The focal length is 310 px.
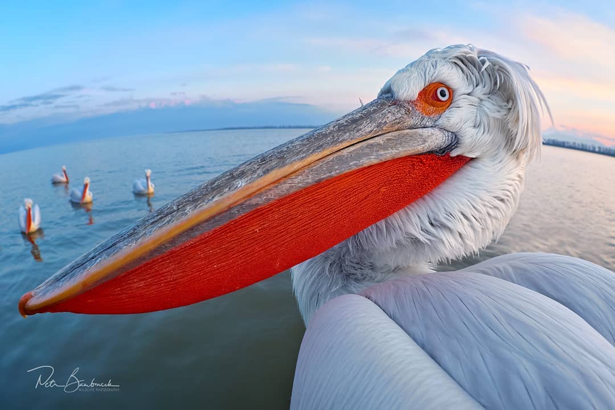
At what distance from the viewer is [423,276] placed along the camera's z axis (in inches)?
56.9

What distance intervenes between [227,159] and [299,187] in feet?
48.7

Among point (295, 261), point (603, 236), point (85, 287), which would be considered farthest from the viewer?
point (603, 236)

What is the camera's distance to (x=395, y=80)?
1499mm

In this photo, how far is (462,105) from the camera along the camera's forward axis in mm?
1479

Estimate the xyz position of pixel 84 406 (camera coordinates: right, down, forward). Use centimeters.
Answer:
(-157, 142, 221)

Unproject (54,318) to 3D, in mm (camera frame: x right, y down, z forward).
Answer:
(-2576, 1156, 3197)

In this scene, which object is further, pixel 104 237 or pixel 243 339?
pixel 104 237

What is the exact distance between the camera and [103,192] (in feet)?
29.8

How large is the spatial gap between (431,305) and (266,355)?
182 cm

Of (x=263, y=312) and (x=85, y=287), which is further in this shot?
(x=263, y=312)

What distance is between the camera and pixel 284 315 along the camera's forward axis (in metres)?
3.08

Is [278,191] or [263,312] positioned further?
[263,312]

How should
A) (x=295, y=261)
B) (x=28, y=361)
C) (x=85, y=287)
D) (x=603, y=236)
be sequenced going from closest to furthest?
(x=85, y=287) < (x=295, y=261) < (x=28, y=361) < (x=603, y=236)

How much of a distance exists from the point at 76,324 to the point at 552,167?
52.0ft

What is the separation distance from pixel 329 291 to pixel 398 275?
0.39 metres

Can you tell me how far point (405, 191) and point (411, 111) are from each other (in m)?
0.38

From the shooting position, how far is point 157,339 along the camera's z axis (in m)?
2.80

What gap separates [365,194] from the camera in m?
1.40

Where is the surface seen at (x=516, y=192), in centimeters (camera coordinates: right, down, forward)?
(109, -6, 164)

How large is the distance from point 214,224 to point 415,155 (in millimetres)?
959

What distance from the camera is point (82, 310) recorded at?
3.94 feet

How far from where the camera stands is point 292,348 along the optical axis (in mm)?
2627
